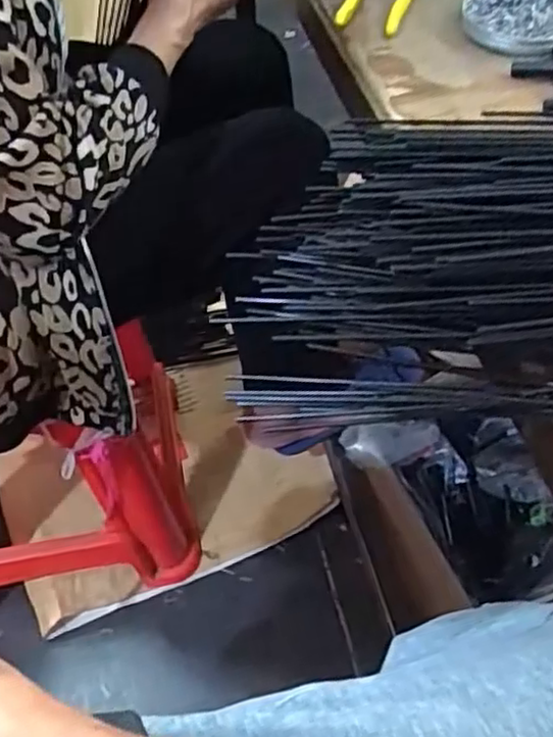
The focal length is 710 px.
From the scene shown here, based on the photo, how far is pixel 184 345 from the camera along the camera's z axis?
126.0cm

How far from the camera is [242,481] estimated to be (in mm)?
1128

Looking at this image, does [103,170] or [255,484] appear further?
[255,484]

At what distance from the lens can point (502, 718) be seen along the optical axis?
314 mm

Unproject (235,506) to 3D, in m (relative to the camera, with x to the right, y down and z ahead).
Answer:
(-0.065, 0.218, 1.109)

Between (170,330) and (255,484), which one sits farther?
(170,330)

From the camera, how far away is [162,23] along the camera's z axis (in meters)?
0.583

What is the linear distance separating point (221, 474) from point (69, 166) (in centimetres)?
71.9

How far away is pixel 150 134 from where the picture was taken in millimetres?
570

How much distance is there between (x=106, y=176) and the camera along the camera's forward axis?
0.538 meters

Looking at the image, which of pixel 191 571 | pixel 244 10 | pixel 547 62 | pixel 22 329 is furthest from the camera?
pixel 191 571

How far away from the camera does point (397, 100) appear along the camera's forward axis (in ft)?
1.625

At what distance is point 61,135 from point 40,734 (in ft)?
1.306

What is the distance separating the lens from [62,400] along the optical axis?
2.253ft

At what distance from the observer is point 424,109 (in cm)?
49.3

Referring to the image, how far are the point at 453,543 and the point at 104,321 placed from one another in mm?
524

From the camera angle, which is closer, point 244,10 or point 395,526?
point 244,10

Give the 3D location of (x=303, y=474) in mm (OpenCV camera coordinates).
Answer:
(42, 167, 1114)

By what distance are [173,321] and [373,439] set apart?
46.5cm

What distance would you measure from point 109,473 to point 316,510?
1.108 feet

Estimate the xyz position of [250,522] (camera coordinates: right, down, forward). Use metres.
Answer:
(-0.040, 0.236, 1.083)

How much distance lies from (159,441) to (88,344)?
0.537 meters

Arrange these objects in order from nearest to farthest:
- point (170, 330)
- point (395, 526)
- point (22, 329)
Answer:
point (22, 329) < point (395, 526) < point (170, 330)
